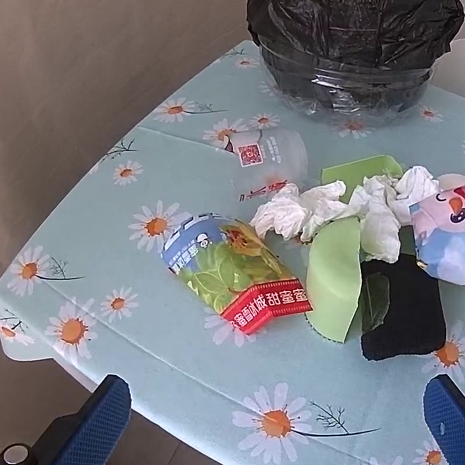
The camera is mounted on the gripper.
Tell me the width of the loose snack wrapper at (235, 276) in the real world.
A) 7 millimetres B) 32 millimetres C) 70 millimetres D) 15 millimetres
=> C
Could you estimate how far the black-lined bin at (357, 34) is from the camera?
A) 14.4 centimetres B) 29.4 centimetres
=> B
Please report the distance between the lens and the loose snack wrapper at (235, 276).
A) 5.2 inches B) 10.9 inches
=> B
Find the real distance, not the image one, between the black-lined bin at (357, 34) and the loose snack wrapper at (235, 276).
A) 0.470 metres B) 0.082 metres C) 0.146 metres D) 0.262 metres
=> D
